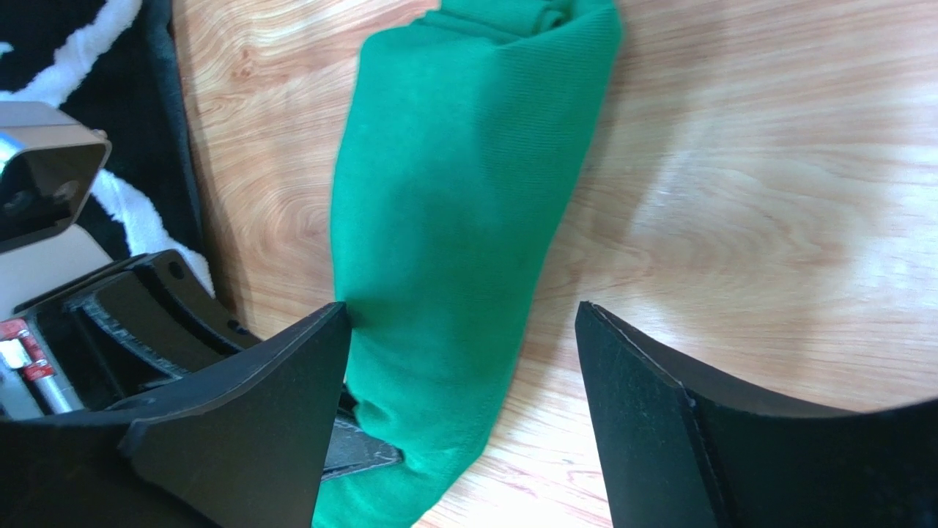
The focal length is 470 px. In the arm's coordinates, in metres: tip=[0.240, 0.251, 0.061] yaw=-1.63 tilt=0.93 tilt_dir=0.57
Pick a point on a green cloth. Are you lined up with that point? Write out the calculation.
Green cloth: at (484, 79)
Where the gripper would land if lowered vertically: (473, 312)
Error right in the image: about 0.012 m
Error up in the image: about 0.070 m
Image right, in the arm's axes = (cos(yaw), sin(yaw)) = (cos(-1.63), sin(-1.63)) = (-0.059, -0.998)
Image up, in the arm's axes = (-sin(yaw), cos(yaw)) = (0.998, -0.059)
Move = error right * image right + error up * image up = 0.012 * (-0.059, -0.998) + 0.070 * (0.998, -0.059) = (0.069, -0.016) m
New position = tip + move = (0.240, 0.251) + (0.069, -0.016) = (0.309, 0.235) m
Length of the move = sqrt(0.069^2 + (-0.016)^2) = 0.071 m
Lined up (within 0.02 m)? 0.071 >= 0.02, so no
